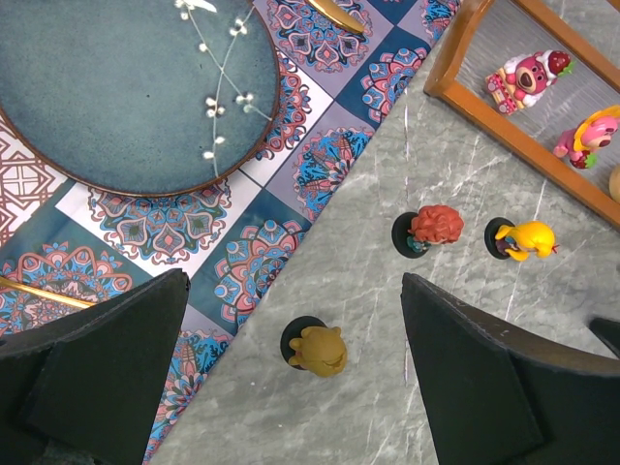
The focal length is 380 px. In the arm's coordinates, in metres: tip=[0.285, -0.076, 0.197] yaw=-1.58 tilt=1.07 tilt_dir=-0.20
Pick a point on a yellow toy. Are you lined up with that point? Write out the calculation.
Yellow toy: at (509, 241)
Going straight down, the gripper lands at: (231, 286)
Offset right in the image ≈ 0.280 m
Offset up in the image ≈ 0.051 m
Image right, in the arm's axes = (cos(yaw), sin(yaw)) = (cos(-1.58), sin(-1.58)) = (-0.009, -1.000)
Image up, in the arm's axes = (-sin(yaw), cos(yaw)) = (1.000, -0.009)
Move = offset right * image right + offset up * image up = 0.280 * (-0.009, -1.000) + 0.051 * (1.000, -0.009) = (0.048, -0.280) m
Goal = tip + move = (0.285, -0.076) + (0.048, -0.280) = (0.333, -0.356) m
Length of the move = sqrt(0.048^2 + (-0.280)^2) = 0.284 m
Lined up (within 0.02 m)? 0.284 >= 0.02, so no
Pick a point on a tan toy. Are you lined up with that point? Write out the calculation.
Tan toy: at (313, 348)
Going straight down, the gripper lands at: (231, 286)
Offset right in the image ≈ 0.059 m
Offset up in the image ≈ -0.046 m
Image right, in the arm's axes = (cos(yaw), sin(yaw)) = (cos(-1.58), sin(-1.58)) = (-0.009, -1.000)
Image up, in the arm's axes = (-sin(yaw), cos(yaw)) = (1.000, -0.009)
Move = offset right * image right + offset up * image up = 0.059 * (-0.009, -1.000) + (-0.046) * (1.000, -0.009) = (-0.047, -0.059) m
Goal = tip + move = (0.285, -0.076) + (-0.047, -0.059) = (0.238, -0.135) m
Length of the move = sqrt((-0.047)^2 + (-0.059)^2) = 0.075 m
Lined up (within 0.02 m)? 0.075 >= 0.02, so no
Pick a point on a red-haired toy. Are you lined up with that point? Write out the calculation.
Red-haired toy: at (436, 225)
Going straight down, the gripper lands at: (231, 286)
Offset right in the image ≈ 0.169 m
Offset up in the image ≈ 0.056 m
Image right, in the arm's axes = (cos(yaw), sin(yaw)) = (cos(-1.58), sin(-1.58)) = (-0.009, -1.000)
Image up, in the arm's axes = (-sin(yaw), cos(yaw)) = (1.000, -0.009)
Move = offset right * image right + offset up * image up = 0.169 * (-0.009, -1.000) + 0.056 * (1.000, -0.009) = (0.054, -0.170) m
Goal = tip + move = (0.285, -0.076) + (0.054, -0.170) = (0.339, -0.246) m
Length of the move = sqrt(0.054^2 + (-0.170)^2) = 0.178 m
Lined up (within 0.02 m)? 0.178 >= 0.02, so no
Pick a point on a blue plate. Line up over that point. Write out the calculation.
Blue plate: at (112, 82)
Going straight down, the gripper lands at: (231, 286)
Offset right in the image ≈ -0.102 m
Offset up in the image ≈ 0.158 m
Image right, in the arm's axes = (cos(yaw), sin(yaw)) = (cos(-1.58), sin(-1.58)) = (-0.009, -1.000)
Image up, in the arm's axes = (-sin(yaw), cos(yaw)) = (1.000, -0.009)
Move = offset right * image right + offset up * image up = -0.102 * (-0.009, -1.000) + 0.158 * (1.000, -0.009) = (0.159, 0.101) m
Goal = tip + move = (0.285, -0.076) + (0.159, 0.101) = (0.444, 0.025) m
Length of the move = sqrt(0.159^2 + 0.101^2) = 0.188 m
Already lined up (within 0.02 m)? 0.188 >= 0.02, so no
